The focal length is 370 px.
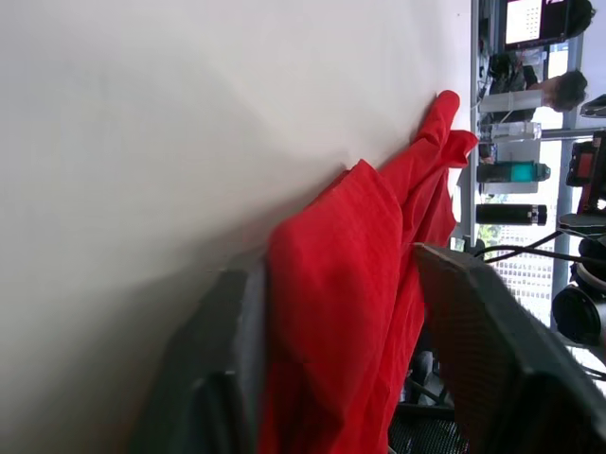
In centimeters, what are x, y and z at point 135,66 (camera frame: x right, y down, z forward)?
(-3.2, -3.1, 7.1)

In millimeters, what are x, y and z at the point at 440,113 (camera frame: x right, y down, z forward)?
(92, -75, 248)

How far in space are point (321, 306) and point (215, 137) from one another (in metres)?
0.046

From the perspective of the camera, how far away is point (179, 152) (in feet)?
0.263

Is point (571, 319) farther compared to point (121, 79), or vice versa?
point (571, 319)

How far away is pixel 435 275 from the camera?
0.085 meters

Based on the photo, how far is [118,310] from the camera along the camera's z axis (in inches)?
2.84

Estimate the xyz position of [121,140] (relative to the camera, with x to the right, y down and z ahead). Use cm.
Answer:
(-3.4, -1.6, 7.0)

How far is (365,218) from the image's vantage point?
0.361 feet

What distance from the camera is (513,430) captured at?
62 mm

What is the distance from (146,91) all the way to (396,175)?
0.376ft

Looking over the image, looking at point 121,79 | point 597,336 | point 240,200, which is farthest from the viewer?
point 597,336

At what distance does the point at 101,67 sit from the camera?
2.61 inches

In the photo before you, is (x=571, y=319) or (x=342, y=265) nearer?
(x=342, y=265)

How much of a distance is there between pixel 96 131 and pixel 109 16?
21mm

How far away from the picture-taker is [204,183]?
0.284ft

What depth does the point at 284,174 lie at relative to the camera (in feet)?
0.373

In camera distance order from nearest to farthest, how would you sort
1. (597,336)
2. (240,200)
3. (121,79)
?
(121,79) → (240,200) → (597,336)

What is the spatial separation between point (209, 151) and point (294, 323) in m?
0.043

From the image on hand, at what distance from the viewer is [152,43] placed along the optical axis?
0.073m

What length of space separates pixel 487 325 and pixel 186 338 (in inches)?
2.04

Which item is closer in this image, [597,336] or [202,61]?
[202,61]

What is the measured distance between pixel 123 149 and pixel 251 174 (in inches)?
1.40
